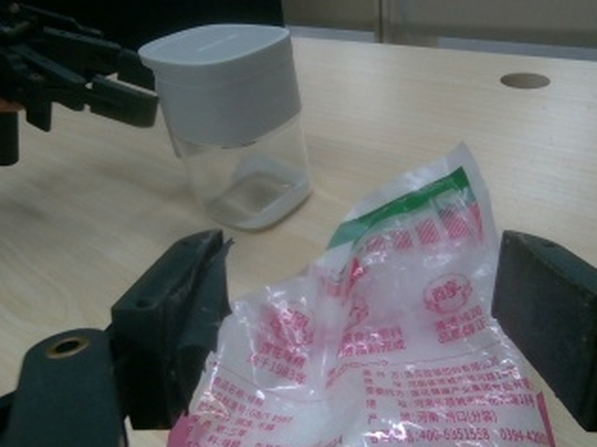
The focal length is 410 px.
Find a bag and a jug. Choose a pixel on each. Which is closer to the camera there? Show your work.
Bag: at (395, 312), depth ~ 17.3 cm
Jug: at (235, 121), depth ~ 23.4 cm
Comparison: 17.3 < 23.4
Answer: bag
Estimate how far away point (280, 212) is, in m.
0.28
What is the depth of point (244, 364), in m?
0.16
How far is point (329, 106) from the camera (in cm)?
44.8
